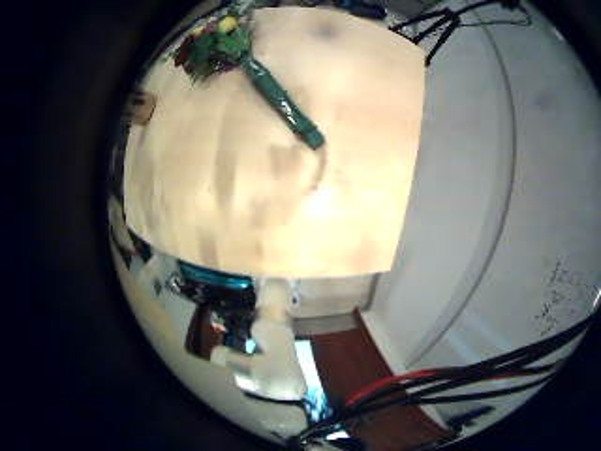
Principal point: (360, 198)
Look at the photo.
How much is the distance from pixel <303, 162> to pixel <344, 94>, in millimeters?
~180mm

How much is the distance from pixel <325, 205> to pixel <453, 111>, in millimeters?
~903mm

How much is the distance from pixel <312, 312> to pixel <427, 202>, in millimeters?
~1776mm

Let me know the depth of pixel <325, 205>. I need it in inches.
That's 12.4in.

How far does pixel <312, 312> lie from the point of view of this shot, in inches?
Its depth is about 53.6in.

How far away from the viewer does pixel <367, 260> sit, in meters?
The camera is 0.394m from pixel <367, 260>.

